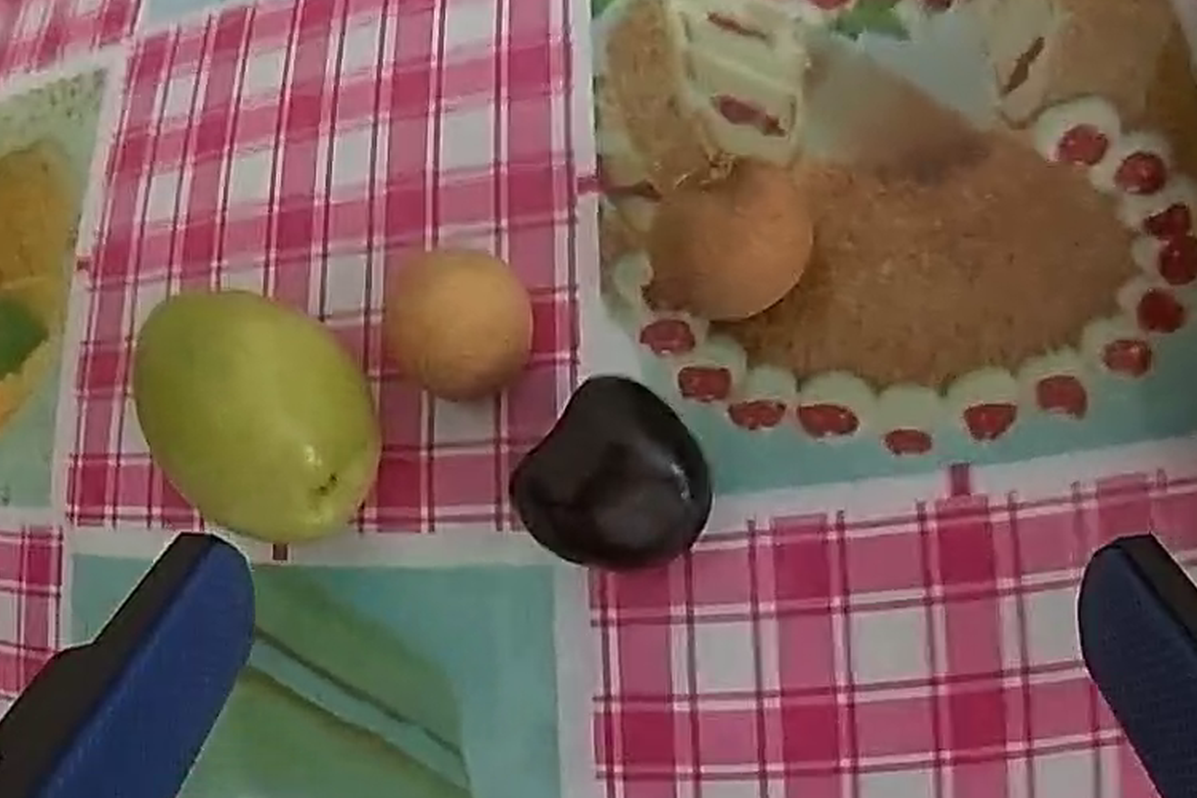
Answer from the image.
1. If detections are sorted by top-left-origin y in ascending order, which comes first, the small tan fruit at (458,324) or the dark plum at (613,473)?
the small tan fruit
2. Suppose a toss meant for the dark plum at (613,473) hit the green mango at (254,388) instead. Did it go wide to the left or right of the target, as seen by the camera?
left
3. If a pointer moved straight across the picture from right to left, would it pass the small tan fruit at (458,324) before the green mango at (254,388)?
yes
